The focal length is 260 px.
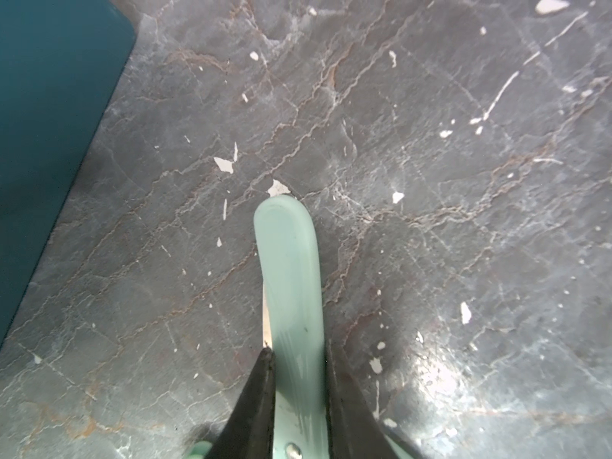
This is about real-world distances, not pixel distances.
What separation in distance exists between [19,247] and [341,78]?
0.149 m

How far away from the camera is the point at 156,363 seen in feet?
0.362

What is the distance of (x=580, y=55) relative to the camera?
81mm

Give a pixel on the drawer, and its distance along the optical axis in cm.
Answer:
[14, 119], 8.7 cm

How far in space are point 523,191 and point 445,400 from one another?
72 mm

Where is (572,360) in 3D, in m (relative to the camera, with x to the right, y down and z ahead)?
(0.087, 0.040, 0.087)

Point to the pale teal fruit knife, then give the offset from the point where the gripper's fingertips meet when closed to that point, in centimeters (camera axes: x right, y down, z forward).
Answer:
[293, 285], offset (-0.3, -2.9, -0.7)

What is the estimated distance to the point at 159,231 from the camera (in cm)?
10.7

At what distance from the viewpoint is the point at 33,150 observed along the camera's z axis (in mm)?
95

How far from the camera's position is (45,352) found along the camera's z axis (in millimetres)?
119

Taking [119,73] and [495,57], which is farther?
[119,73]

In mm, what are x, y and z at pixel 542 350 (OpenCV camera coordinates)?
(79, 38, 88)

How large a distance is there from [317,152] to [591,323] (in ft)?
0.343

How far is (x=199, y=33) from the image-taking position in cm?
9.9

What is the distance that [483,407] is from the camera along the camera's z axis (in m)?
0.092

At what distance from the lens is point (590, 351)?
0.283ft

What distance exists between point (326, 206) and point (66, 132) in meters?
0.109
